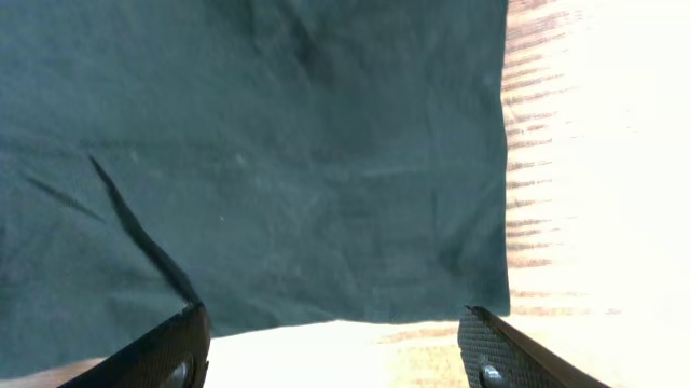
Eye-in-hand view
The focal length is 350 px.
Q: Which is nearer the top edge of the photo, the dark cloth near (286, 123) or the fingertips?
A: the dark cloth near (286, 123)
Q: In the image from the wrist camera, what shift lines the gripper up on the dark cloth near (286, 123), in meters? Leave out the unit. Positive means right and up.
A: (-0.024, 0.036)
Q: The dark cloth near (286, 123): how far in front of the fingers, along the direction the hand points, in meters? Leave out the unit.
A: 0.079
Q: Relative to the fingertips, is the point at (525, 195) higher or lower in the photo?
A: higher
